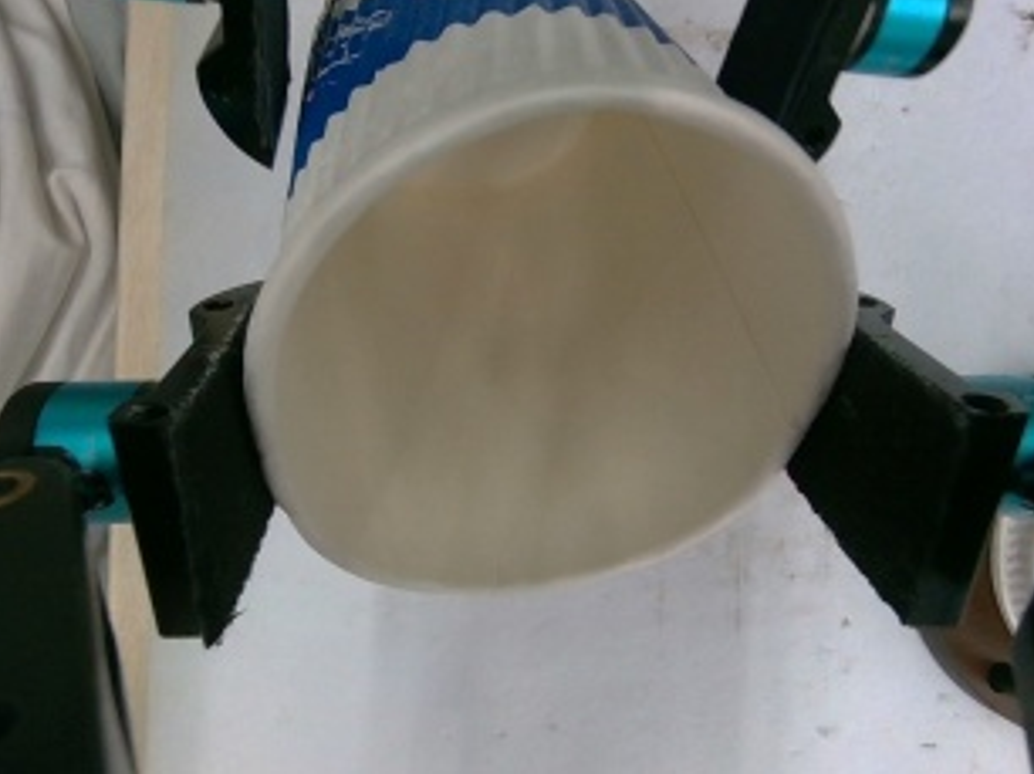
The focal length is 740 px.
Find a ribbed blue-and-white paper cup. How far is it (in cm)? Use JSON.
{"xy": [549, 329], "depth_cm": 11.7}
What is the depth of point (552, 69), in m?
0.065
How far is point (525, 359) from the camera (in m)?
0.115
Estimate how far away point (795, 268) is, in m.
0.081
